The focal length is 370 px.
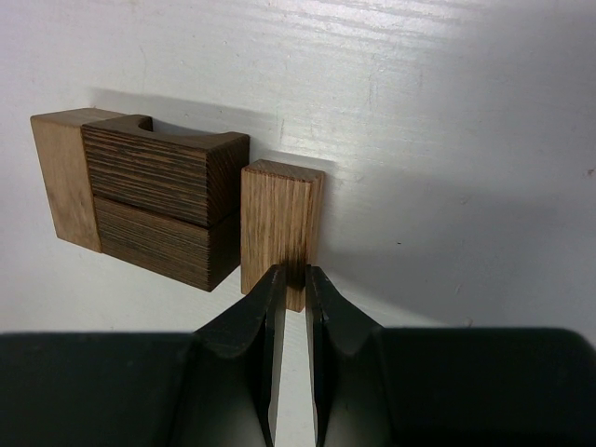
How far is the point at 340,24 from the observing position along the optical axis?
120 mm

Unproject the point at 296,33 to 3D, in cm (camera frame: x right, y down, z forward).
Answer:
(0.1, -6.6, 12.7)

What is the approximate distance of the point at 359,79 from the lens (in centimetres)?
12.5

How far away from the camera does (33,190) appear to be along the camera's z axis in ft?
0.725

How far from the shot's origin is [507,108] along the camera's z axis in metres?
0.111

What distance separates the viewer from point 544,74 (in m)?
0.105

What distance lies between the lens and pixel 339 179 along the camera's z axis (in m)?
0.142

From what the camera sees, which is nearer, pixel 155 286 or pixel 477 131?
pixel 477 131

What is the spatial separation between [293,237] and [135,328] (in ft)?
0.505

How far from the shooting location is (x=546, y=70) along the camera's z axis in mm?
104

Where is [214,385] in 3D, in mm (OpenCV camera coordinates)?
(-10, 21, 48)

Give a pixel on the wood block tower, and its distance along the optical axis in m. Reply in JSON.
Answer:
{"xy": [154, 200], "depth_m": 0.144}

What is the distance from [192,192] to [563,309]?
13.9cm

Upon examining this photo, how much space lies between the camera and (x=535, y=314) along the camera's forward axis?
0.132m

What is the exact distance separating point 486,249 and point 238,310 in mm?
91

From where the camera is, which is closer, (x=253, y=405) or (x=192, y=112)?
(x=253, y=405)

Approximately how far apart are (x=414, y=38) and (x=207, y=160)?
3.08 inches
